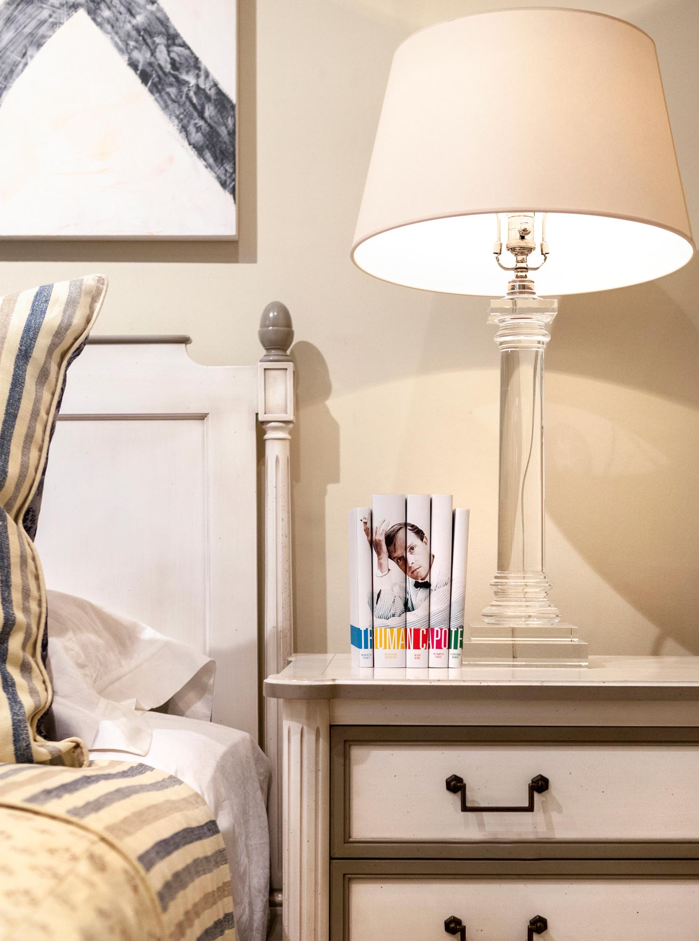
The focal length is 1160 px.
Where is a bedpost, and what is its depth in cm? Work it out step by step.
Location: (276, 546)
Endpoints: (276, 301), (276, 903)
Size in the image = 903 - 301 = 602 px
Physical size ≈ 80.9 cm
Distance from the camera = focal length · physical size / size in the image = 1160 · 80.9 / 602 = 155.9 cm
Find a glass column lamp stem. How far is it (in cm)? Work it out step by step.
Location: (520, 480)
Endpoints: (520, 212), (524, 664)
Size in the image = √((524 - 520)² + (664 - 212)²) = 452 px
Physical size ≈ 54.6 cm
Distance from the camera = focal length · physical size / size in the image = 1160 · 54.6 / 452 = 140.1 cm
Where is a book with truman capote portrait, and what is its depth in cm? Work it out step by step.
Location: (389, 578)
Endpoints: (387, 493), (389, 664)
Size in the image = √((389 - 387)² + (664 - 493)²) = 171 px
Physical size ≈ 19.6 cm
Distance from the camera = focal length · physical size / size in the image = 1160 · 19.6 / 171 = 133.0 cm
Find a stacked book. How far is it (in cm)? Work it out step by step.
Location: (407, 581)
Endpoints: (403, 666), (409, 495)
Size in the image = √((409 - 403)² + (666 - 495)²) = 171 px
Physical size ≈ 19.7 cm
Distance from the camera = focal length · physical size / size in the image = 1160 · 19.7 / 171 = 133.6 cm
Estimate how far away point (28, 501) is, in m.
1.211
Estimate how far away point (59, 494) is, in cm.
155.8
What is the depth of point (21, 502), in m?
1.200
